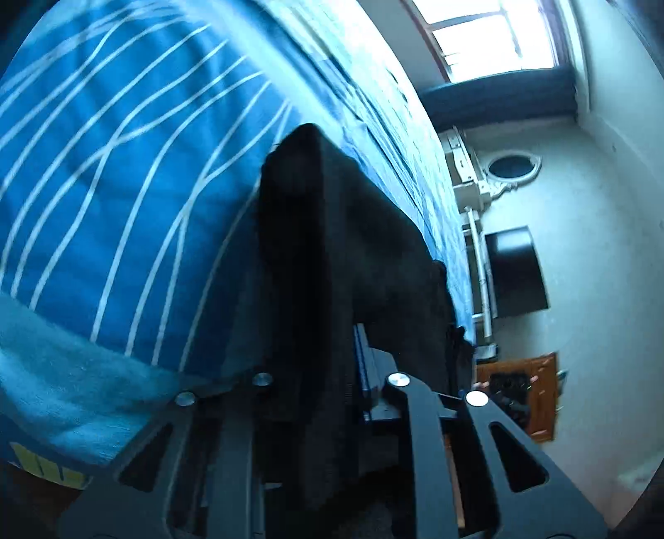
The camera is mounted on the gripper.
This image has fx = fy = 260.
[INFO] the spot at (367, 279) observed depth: 0.128 m
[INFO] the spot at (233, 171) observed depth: 0.094 m
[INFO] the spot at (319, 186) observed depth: 0.087 m
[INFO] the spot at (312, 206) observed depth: 0.088 m
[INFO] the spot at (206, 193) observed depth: 0.083 m
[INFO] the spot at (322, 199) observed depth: 0.087 m
